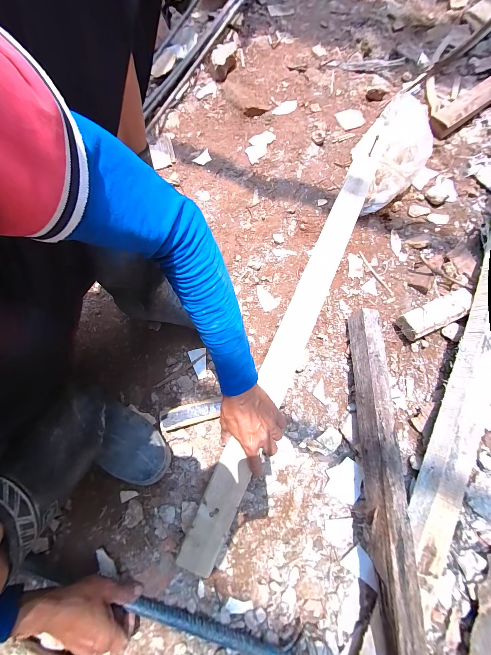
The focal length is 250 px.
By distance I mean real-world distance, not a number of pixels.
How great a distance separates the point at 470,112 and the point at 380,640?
1.15m

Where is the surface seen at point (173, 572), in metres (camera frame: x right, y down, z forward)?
(-0.126, 0.425, 0.433)

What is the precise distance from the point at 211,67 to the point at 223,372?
3.148ft

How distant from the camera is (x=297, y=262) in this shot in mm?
588

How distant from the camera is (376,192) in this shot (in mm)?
613

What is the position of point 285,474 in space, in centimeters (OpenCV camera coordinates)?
(7.6, 28.1, 47.7)

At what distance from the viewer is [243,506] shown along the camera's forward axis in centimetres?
45.9

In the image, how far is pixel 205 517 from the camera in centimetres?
38.9

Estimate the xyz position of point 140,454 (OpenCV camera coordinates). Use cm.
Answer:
(-18.3, 22.0, 43.4)

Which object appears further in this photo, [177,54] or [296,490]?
[177,54]

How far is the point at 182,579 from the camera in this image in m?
0.43

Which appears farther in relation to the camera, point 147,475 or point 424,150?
point 424,150

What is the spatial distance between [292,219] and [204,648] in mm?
834

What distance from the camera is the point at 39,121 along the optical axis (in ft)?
0.43

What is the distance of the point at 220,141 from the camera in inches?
27.44

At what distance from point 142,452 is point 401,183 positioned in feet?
2.58

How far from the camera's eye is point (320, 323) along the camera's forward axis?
547 mm

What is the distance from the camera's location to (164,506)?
46.7 cm

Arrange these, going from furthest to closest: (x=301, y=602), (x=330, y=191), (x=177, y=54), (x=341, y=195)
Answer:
(x=177, y=54) > (x=330, y=191) > (x=341, y=195) > (x=301, y=602)

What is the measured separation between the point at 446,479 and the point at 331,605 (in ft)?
0.94

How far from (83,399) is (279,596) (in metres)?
0.46

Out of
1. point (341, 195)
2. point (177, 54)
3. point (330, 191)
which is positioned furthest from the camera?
point (177, 54)

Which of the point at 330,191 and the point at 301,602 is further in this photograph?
the point at 330,191
